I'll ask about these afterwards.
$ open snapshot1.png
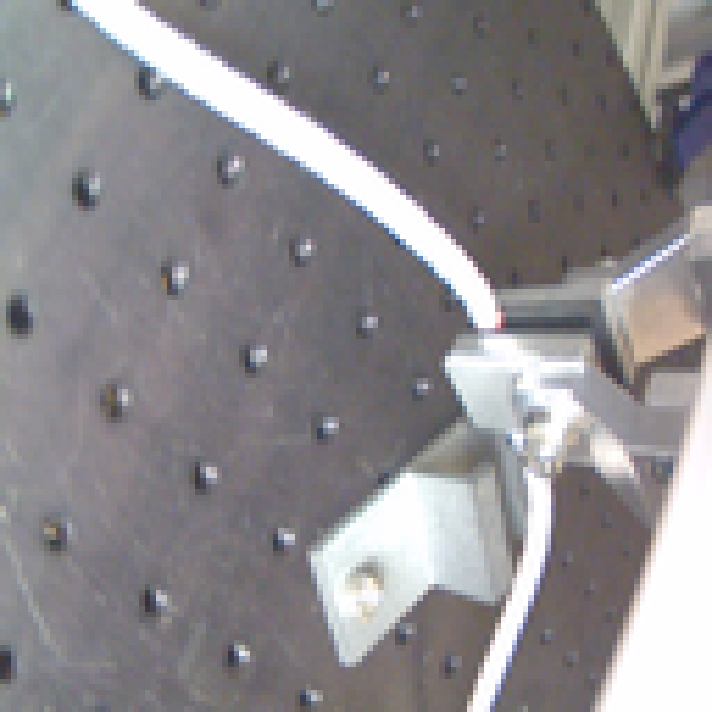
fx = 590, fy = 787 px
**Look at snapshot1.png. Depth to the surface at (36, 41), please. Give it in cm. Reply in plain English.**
In camera coordinates, the surface at (36, 41) has a depth of 10.8cm.

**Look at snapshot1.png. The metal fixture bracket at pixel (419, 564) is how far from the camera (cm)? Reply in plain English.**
Seen from the camera, the metal fixture bracket at pixel (419, 564) lies at a depth of 16.7cm.

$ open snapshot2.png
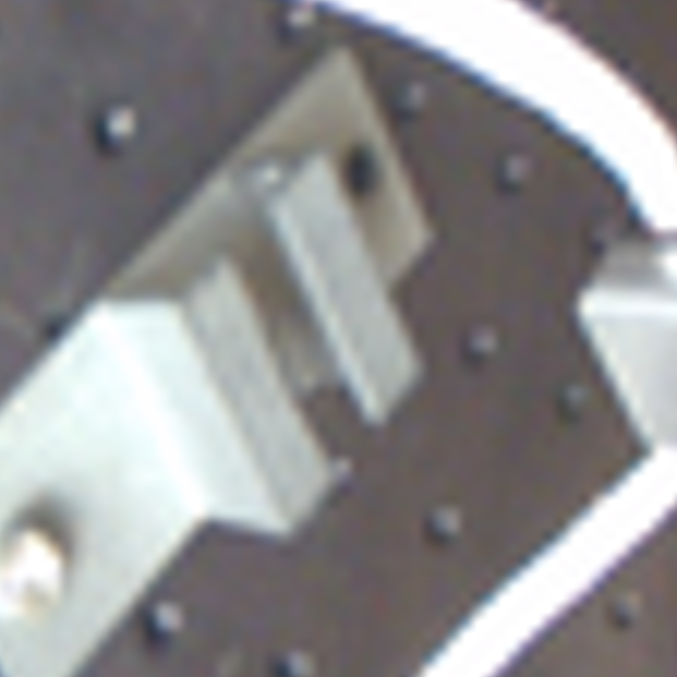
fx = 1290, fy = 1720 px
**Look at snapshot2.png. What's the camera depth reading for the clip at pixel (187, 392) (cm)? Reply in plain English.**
The clip at pixel (187, 392) is at a depth of 17.0cm.

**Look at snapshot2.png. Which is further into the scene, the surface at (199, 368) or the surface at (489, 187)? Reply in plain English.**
Measured from the camera, the farther of the surface at (199, 368) and the surface at (489, 187) is the surface at (489, 187).

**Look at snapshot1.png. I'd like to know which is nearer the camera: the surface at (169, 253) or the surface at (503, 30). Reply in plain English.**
For the surface at (169, 253) versus the surface at (503, 30), closer to the camera is the surface at (169, 253).

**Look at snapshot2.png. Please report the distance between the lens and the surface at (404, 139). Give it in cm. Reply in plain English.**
The surface at (404, 139) is at a depth of 21.4cm.

